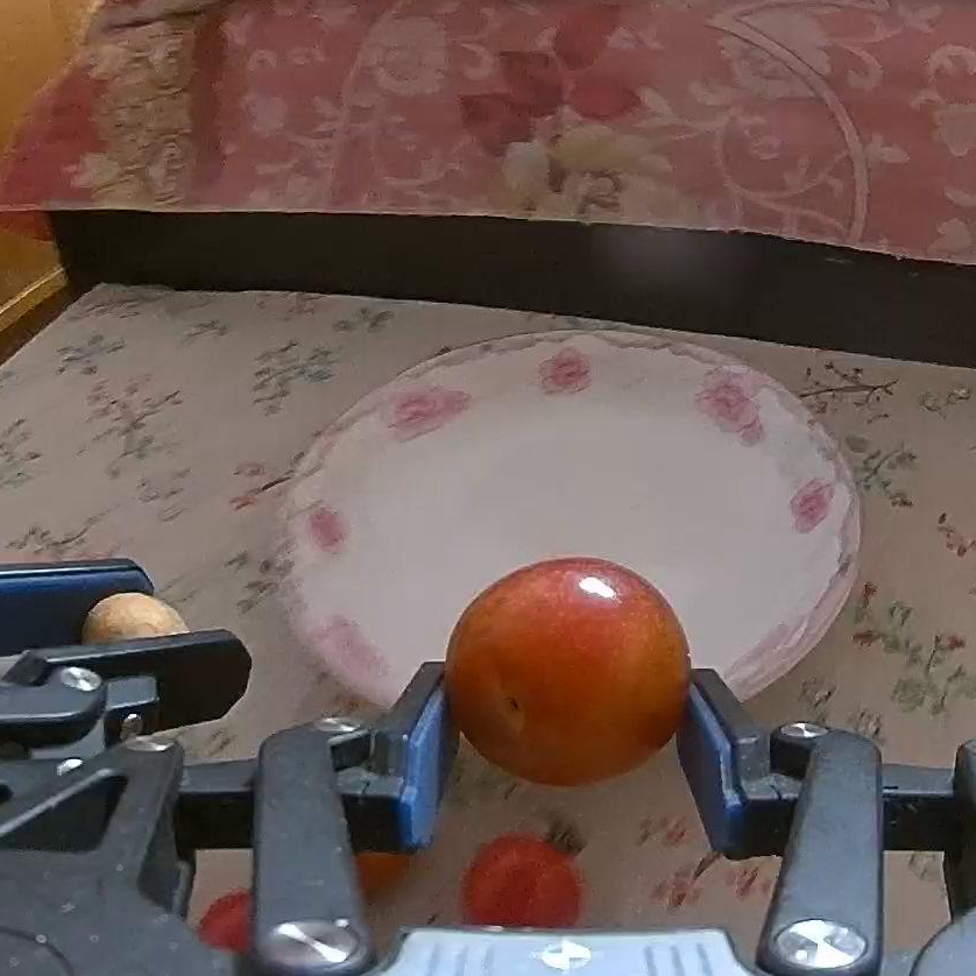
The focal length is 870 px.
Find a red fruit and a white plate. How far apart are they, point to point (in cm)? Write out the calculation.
Red fruit: at (565, 662), depth ≈ 12.1 cm
White plate: at (656, 457), depth ≈ 31.2 cm
Difference in the image plane ≈ 4.8 cm
Depth difference = 31.2 - 12.1 = 19.1 cm
Total distance = √(difference in the image plane² + depth difference²) = √(4.8² + 19.1²) = 19.7 cm
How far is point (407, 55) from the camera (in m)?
0.358
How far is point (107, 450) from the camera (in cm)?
35.1
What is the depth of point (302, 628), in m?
0.231
